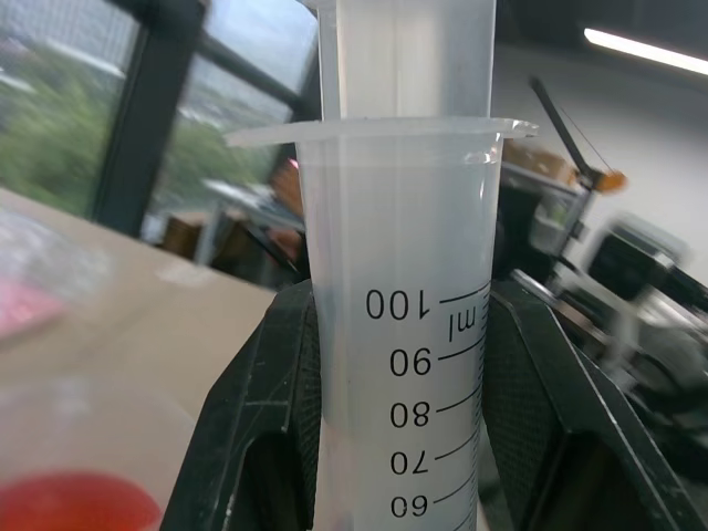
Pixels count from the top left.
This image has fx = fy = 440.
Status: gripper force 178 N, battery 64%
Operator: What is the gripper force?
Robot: 178 N
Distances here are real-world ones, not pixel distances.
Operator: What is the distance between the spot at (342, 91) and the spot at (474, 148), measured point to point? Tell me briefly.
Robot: Around 25 millimeters.
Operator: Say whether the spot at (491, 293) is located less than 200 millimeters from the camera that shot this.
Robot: yep
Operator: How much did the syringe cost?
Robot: I can't tell the syringe's price from the photo.
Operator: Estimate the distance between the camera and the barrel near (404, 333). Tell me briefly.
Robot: That's 76 millimeters.
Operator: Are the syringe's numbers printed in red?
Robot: No, they are printed in black.
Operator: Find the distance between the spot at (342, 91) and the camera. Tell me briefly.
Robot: It's about 78 millimeters away.
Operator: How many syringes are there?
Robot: There is one syringe.
